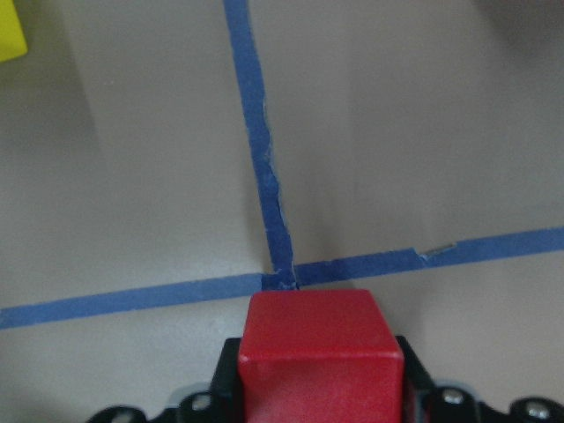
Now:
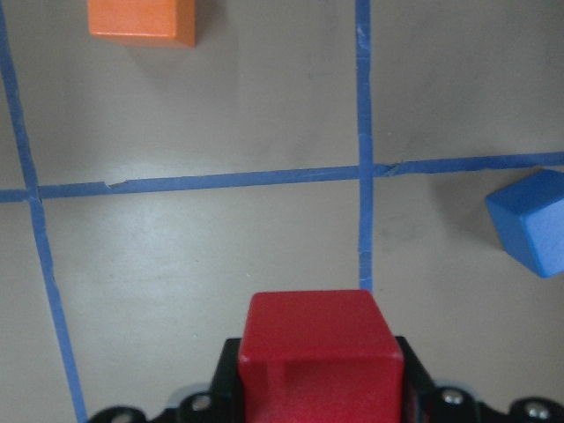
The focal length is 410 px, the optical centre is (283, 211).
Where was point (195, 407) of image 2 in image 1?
on the gripper
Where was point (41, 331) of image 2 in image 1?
out of view
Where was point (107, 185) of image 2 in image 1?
[420, 253]
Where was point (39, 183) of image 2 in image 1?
[296, 260]
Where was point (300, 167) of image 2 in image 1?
out of view
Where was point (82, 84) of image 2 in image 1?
[384, 75]
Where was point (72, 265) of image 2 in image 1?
hidden
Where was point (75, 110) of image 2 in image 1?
[368, 125]
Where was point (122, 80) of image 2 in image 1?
[460, 60]
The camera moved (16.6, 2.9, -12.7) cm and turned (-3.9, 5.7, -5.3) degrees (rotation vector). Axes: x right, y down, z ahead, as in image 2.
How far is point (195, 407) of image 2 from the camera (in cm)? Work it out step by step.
In image 1: it moves with the camera, so can't triangulate
Depth by eye ~ 10.7 cm
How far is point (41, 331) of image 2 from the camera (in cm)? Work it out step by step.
In image 1: out of view, so can't triangulate
Depth by eye ~ 33.2 cm
